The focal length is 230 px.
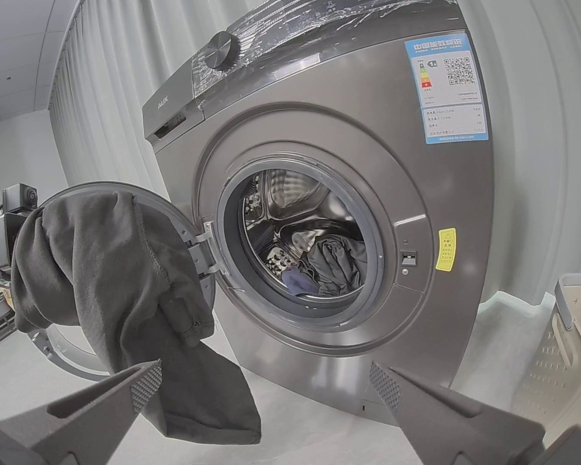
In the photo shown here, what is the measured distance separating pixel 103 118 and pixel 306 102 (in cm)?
213.5

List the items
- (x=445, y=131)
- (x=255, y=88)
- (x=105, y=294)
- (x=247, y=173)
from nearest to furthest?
1. (x=105, y=294)
2. (x=445, y=131)
3. (x=255, y=88)
4. (x=247, y=173)

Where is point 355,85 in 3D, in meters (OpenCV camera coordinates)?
(0.076, -0.165, 0.230)

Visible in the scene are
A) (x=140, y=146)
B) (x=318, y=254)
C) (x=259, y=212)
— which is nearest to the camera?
(x=318, y=254)

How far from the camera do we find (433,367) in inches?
12.12

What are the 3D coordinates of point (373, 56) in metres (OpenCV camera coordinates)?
(0.094, -0.190, 0.206)

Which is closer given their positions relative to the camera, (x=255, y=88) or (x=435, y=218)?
(x=435, y=218)

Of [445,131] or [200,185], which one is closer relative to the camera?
[445,131]

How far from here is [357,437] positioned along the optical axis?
414 millimetres

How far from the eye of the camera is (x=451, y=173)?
8.55 inches

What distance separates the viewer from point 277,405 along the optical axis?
21.20 inches

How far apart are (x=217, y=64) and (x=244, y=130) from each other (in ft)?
0.352

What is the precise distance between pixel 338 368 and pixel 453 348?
237mm

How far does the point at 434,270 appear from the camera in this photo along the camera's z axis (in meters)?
0.264

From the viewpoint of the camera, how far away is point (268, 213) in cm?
75.8

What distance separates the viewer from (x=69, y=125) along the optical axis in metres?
1.966

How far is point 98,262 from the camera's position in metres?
0.134

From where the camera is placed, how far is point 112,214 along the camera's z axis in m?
0.159

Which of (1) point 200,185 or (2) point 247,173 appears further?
(1) point 200,185

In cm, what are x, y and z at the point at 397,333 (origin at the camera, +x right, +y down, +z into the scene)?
(17.5, 15.7, 32.7)

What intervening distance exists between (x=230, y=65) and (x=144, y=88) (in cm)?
125.8

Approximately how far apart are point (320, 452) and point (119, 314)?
569 millimetres

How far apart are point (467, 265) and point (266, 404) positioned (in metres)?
0.622
